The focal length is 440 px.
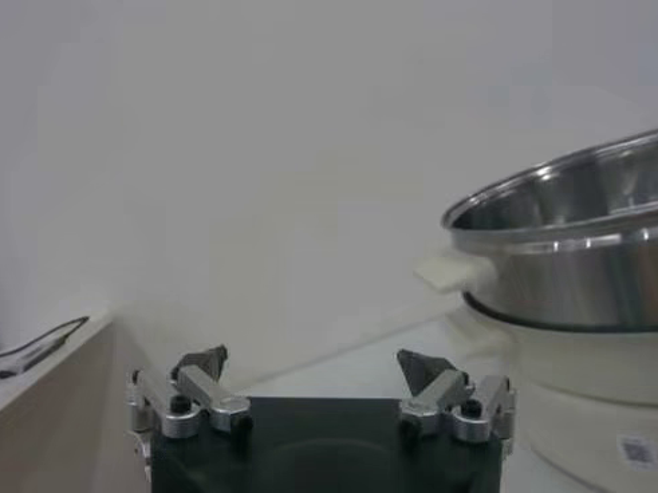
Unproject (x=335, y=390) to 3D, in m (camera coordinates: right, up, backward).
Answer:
(0.009, -0.207, -0.636)

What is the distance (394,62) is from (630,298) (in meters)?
0.519

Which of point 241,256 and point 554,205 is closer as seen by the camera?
point 554,205

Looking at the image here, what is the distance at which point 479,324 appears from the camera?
0.369 meters

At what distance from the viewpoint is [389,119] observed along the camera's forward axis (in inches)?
27.20

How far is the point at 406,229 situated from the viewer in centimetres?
72.3

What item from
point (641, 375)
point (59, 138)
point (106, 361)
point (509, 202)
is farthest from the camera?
point (106, 361)

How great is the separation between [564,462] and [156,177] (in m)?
0.632

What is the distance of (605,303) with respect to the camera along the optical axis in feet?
0.903

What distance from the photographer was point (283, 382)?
0.711m

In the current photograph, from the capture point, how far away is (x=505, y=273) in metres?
0.321

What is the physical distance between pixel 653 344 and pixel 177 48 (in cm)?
67.4

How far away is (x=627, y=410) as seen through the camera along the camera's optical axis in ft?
0.978

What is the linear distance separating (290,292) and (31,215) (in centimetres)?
44.4

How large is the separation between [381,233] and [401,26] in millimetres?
315

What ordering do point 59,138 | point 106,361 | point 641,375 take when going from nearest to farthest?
point 641,375 < point 59,138 < point 106,361

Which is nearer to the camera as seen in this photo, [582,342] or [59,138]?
[582,342]

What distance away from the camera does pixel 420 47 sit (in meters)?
0.675

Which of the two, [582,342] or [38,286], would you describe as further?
[38,286]

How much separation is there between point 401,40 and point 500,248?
0.470 metres

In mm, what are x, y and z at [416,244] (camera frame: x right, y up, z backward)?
(139, 3, -728)

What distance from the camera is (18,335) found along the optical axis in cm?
71.7

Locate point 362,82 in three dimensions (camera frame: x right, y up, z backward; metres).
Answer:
(0.050, 0.250, -0.679)
